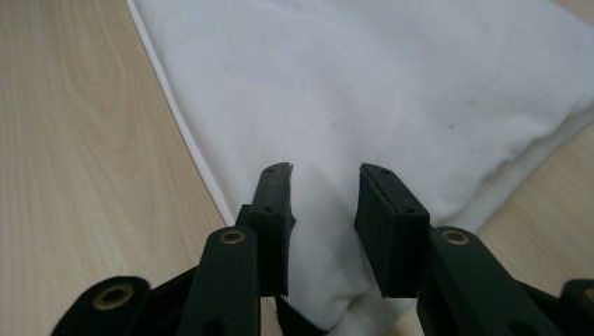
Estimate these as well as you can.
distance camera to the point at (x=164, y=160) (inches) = 5.5
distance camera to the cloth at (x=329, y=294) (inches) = 3.5
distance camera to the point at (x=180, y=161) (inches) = 5.4
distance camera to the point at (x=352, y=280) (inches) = 3.6
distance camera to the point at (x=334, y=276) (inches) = 3.6
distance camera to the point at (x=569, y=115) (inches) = 4.2
